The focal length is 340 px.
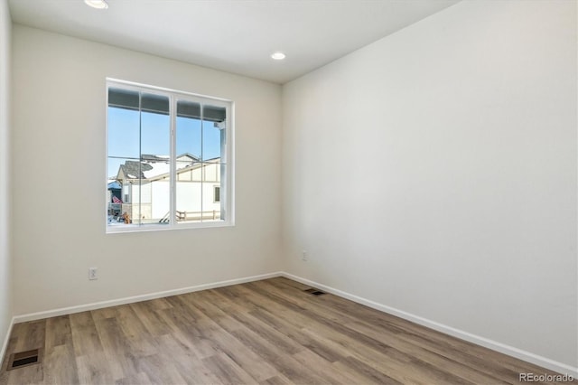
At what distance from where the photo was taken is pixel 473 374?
2211 mm

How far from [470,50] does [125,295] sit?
157 inches

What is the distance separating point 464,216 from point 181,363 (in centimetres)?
240

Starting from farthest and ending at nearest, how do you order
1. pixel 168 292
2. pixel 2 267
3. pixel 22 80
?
pixel 168 292
pixel 22 80
pixel 2 267

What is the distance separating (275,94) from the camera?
482cm

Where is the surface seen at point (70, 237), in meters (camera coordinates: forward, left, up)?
(3.35, 2.13, -0.44)

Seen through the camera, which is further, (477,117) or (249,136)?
(249,136)

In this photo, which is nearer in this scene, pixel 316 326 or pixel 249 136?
pixel 316 326

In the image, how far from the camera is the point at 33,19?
3.02 m

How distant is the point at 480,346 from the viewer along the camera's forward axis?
2617 millimetres

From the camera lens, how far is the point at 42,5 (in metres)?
2.80

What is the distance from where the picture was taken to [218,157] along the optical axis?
4.46 m

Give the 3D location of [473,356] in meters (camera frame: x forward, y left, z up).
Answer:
(2.46, -1.33, -1.18)

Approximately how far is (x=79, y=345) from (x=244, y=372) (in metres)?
1.37

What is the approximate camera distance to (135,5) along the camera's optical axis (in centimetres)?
281

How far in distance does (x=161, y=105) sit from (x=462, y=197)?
3308 mm

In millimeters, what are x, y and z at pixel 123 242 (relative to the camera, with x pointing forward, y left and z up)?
(3646, 1764, -534)

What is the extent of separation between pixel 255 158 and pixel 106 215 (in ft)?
6.31

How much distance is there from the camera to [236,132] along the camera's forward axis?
4453mm

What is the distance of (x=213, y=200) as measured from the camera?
14.5ft

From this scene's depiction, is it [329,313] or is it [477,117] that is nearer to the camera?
[477,117]

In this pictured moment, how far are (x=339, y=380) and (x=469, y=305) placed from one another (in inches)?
50.2

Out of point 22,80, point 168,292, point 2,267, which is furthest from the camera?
point 168,292
